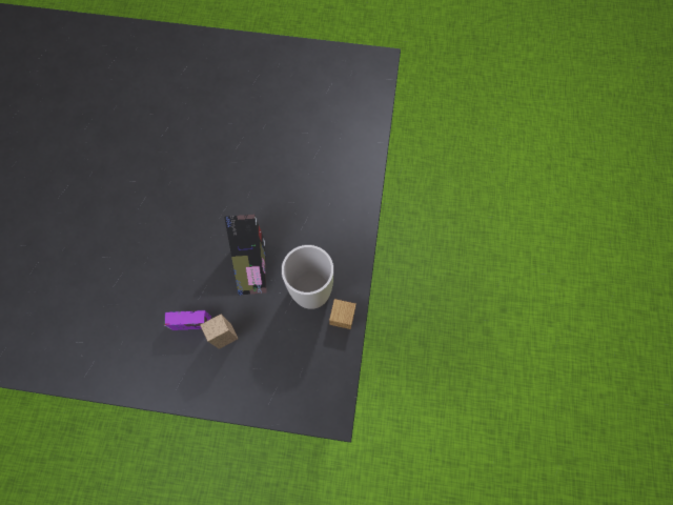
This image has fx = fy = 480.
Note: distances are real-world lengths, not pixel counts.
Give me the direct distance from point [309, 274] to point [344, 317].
Around 0.130 metres.
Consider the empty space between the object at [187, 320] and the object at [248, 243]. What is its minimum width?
Around 0.071 metres.
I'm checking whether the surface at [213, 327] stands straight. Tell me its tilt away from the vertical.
Around 90°.
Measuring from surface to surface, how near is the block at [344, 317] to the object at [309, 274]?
Around 0.013 metres.
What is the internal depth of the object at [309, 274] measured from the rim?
Around 0.138 metres.
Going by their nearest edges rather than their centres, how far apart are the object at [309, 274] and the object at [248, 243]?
Around 0.055 metres.
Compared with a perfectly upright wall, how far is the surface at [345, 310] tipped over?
Around 90°.
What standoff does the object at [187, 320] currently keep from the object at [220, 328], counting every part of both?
Around 0.012 metres.
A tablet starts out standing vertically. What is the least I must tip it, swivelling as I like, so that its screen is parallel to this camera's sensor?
Around 70°.
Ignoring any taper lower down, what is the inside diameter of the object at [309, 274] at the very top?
Around 0.088 metres.
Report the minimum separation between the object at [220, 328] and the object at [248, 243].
Around 0.063 metres.
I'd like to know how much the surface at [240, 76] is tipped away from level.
Around 0°.
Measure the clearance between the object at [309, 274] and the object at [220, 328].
Around 0.133 metres.
